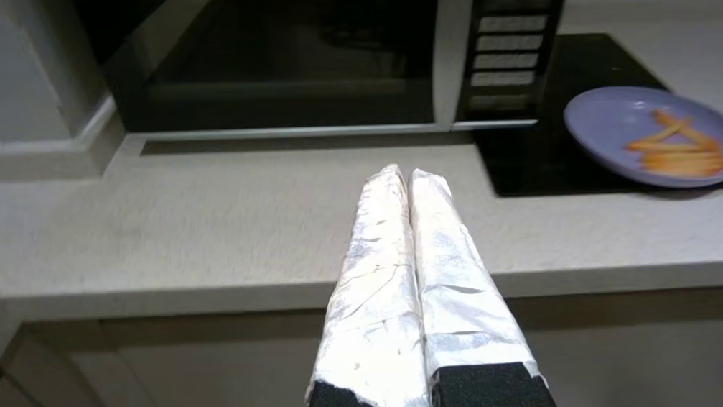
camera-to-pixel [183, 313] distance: 450 mm
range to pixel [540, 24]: 478 mm
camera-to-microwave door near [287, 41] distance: 484 mm
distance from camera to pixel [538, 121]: 597 mm
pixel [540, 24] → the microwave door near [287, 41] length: 260 mm
